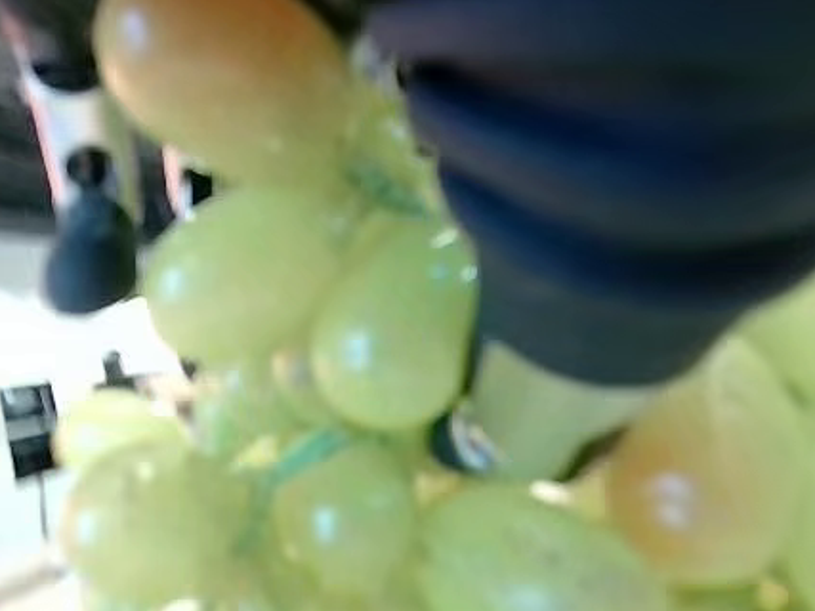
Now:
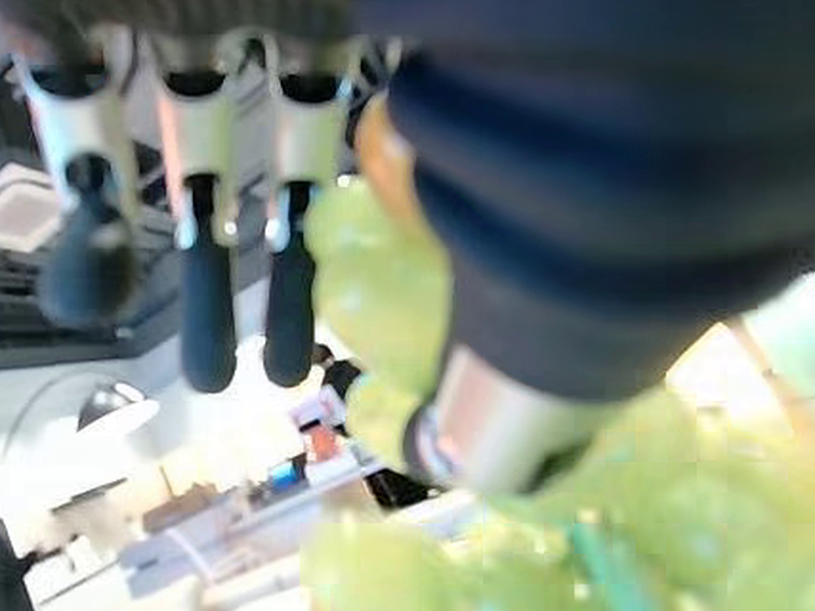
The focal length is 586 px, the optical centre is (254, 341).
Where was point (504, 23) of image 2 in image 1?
on the gripper
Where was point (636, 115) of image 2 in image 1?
on the gripper
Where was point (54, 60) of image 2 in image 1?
on the gripper
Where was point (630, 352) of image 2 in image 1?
on the gripper
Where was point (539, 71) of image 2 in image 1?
on the gripper
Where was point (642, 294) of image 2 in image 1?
on the gripper
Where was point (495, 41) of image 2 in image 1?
on the gripper
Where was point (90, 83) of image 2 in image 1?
on the gripper
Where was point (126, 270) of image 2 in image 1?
on the gripper
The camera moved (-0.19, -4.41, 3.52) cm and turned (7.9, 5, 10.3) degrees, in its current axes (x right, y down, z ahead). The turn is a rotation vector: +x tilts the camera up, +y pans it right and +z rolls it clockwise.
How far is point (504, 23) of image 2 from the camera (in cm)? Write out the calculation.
Same point in image 1: it moves with the camera, so can't triangulate
Depth ≈ 4.7 cm
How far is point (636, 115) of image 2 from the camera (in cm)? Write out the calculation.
Same point in image 1: it moves with the camera, so can't triangulate
Depth ≈ 4.4 cm
